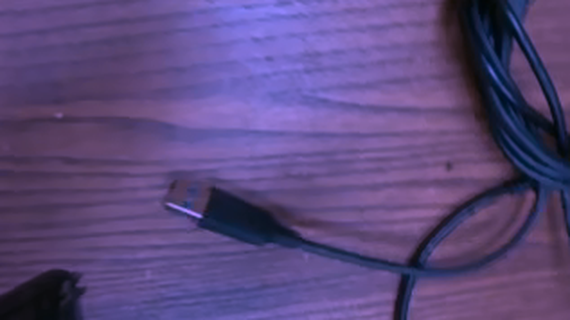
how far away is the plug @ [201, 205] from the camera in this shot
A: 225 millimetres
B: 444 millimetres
A

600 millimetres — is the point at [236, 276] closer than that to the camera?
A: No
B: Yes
B

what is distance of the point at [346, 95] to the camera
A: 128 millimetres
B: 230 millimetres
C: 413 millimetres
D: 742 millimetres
B

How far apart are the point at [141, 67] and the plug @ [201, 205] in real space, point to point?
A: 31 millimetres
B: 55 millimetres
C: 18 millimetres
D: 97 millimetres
B

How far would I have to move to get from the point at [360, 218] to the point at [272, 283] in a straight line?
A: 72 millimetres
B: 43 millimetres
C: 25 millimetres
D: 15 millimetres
B

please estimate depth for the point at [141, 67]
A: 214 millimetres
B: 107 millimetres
A

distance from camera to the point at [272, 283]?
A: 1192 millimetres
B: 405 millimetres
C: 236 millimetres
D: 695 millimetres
C

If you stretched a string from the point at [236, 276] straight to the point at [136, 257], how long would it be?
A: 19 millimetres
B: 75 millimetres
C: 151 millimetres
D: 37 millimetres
D

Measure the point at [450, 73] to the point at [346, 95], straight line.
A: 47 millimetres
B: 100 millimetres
A

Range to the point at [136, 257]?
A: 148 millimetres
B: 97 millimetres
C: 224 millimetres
C

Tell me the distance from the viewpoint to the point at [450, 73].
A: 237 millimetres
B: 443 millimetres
A

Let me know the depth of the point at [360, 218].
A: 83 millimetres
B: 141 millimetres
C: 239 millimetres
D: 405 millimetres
C

